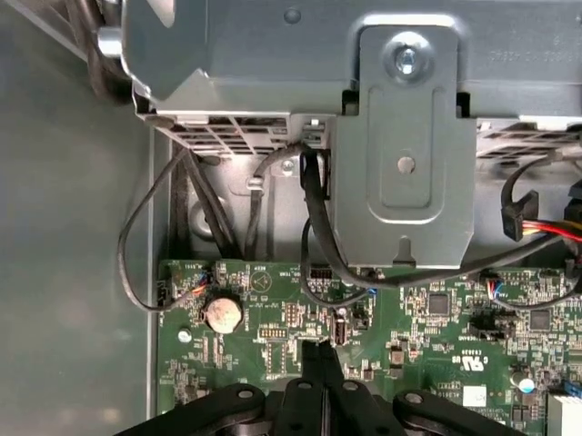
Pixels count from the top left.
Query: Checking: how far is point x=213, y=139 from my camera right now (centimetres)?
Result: ~17.4 centimetres
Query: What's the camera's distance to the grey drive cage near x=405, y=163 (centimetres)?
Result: ~12.5 centimetres
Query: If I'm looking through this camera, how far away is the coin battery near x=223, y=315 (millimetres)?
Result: ~206 millimetres
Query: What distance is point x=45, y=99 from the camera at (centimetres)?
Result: ~12.2 centimetres
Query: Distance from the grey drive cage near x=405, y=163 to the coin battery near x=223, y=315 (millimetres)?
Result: ~134 millimetres
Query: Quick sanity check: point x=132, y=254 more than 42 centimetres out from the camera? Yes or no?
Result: no
